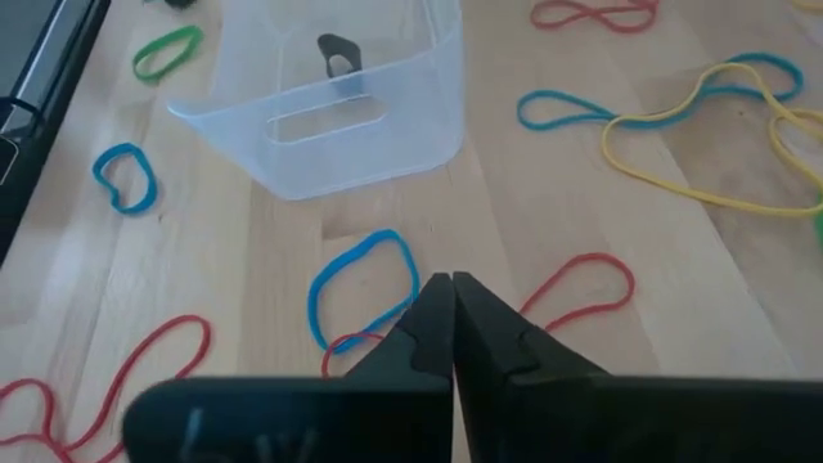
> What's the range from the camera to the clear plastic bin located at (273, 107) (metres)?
roughly 0.177 metres
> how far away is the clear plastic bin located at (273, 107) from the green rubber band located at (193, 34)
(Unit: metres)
roughly 0.263 metres
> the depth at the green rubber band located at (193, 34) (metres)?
roughly 0.367 metres
